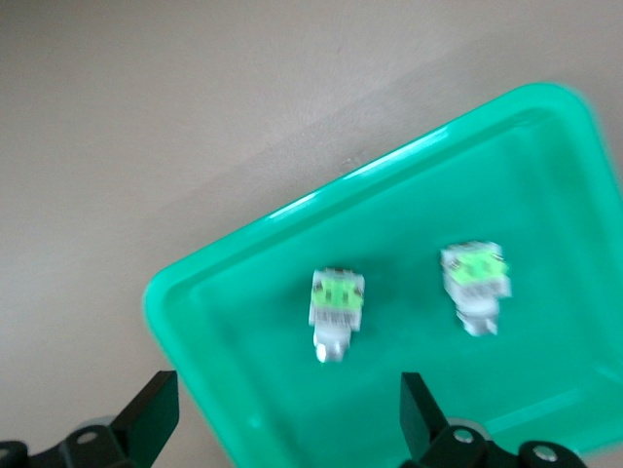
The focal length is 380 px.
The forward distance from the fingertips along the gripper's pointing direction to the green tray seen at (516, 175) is 4.4 inches.
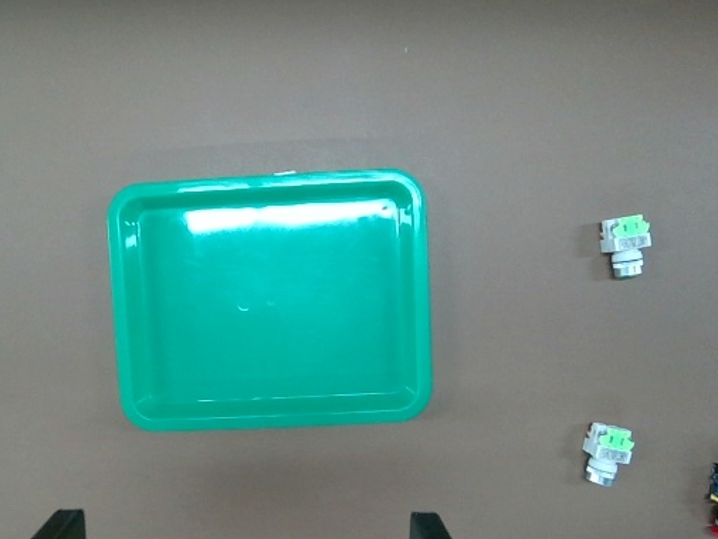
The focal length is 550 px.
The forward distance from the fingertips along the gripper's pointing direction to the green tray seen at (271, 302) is 17.5 inches.
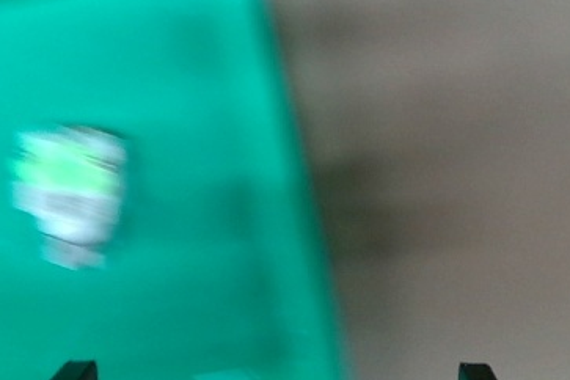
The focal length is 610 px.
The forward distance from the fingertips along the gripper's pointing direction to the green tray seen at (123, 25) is 4.7 inches.
